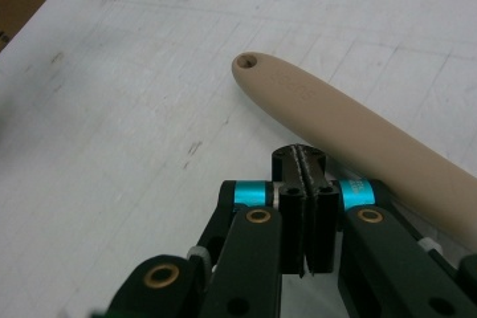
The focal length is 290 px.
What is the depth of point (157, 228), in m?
0.134
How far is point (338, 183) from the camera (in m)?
0.080
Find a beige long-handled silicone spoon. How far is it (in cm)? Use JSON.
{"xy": [461, 206], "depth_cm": 7.7}
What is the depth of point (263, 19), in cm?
16.6
